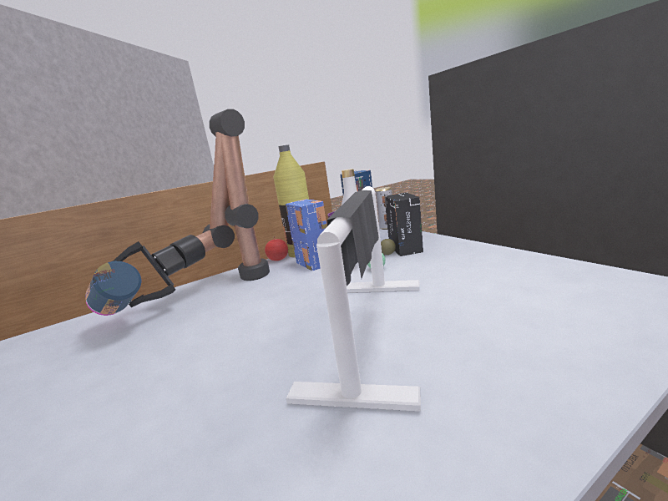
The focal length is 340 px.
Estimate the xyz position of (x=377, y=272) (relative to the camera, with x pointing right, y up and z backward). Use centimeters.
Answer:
(8.5, -4.4, -67.2)

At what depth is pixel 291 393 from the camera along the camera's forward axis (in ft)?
1.375

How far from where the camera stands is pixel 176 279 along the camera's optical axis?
1229 millimetres

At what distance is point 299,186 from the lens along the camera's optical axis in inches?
36.43

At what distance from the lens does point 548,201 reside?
0.986m

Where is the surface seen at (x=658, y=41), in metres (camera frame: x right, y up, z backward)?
(0.678, 0.437, -0.709)

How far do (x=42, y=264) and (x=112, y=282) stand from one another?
0.617 m

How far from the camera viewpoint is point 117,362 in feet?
1.876

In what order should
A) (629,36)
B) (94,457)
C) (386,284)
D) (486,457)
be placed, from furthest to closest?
(629,36) → (386,284) → (94,457) → (486,457)

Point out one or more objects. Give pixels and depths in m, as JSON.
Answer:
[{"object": "box", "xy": [404, 223], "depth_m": 0.840}, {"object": "ball", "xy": [387, 246], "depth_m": 0.864}, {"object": "jar", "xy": [113, 287], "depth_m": 0.623}]

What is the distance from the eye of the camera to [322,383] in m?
0.428

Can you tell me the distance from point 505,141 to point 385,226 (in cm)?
44.7

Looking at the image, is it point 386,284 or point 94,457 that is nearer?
point 94,457

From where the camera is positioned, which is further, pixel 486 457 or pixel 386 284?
pixel 386 284

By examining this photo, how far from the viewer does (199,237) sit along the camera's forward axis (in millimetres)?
824

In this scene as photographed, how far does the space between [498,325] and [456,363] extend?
0.117 metres

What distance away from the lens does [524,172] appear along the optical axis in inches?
40.14

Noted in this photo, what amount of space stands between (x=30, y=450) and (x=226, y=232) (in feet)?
1.785
